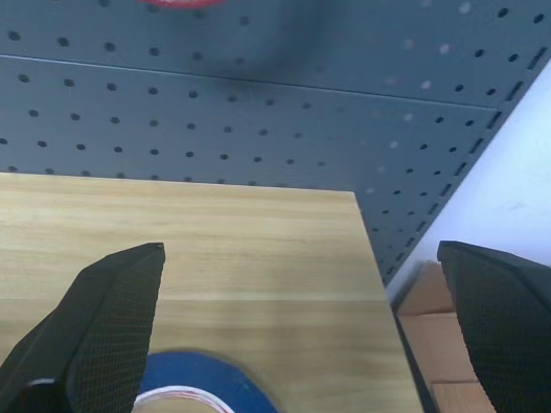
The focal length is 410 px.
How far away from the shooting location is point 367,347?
24.6cm

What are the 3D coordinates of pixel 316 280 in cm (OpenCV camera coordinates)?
(2.7, 4.9, 27.3)

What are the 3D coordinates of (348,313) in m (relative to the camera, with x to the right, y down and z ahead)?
(0.046, 0.067, 0.261)

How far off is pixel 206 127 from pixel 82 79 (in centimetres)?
8.2

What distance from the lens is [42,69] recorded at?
243mm

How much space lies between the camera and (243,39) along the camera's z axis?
23.2cm

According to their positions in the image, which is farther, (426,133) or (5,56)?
(426,133)

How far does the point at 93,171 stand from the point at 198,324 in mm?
151

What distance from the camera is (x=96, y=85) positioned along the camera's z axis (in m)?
0.25

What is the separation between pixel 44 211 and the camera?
0.907 ft

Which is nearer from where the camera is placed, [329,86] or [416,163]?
[329,86]

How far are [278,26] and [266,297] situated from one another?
15.9cm

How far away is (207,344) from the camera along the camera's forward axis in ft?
0.75

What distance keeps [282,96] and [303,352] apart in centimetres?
15.8

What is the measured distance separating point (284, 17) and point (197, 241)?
5.84 inches

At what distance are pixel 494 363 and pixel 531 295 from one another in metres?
0.02

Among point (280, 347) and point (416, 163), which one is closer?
point (280, 347)

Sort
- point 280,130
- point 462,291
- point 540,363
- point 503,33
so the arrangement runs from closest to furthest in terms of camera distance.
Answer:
point 540,363 < point 462,291 < point 503,33 < point 280,130

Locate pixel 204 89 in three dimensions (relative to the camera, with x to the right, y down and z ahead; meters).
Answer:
(-0.045, -0.073, 0.258)

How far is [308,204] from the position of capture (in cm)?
31.6

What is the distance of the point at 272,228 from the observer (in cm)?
29.4

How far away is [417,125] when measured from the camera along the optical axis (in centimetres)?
29.4

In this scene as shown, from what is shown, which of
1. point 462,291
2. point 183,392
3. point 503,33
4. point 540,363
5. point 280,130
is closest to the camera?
point 540,363
